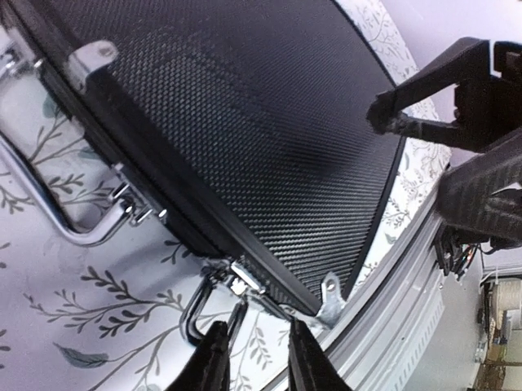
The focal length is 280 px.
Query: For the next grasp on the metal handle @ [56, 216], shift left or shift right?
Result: The metal handle @ [56, 216]? left.
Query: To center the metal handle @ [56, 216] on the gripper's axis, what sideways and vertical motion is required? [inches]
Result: Move 3.8 in left and 1.2 in up.
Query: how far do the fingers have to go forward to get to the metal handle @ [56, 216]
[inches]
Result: Still 1.2 in.
